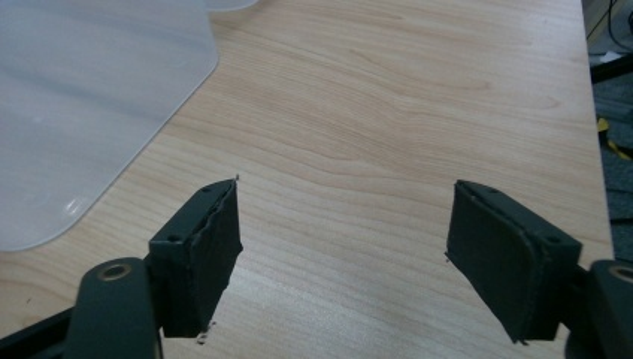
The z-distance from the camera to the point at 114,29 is 25.3 cm.
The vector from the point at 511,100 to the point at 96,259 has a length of 24.8 cm.
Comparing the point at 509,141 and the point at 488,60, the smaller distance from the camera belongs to the point at 509,141.
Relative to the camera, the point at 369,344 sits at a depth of 12.7 cm.
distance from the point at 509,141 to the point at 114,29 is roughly 29.4 cm
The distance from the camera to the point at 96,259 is 14.7 cm.
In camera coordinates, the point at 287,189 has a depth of 16.9 cm.
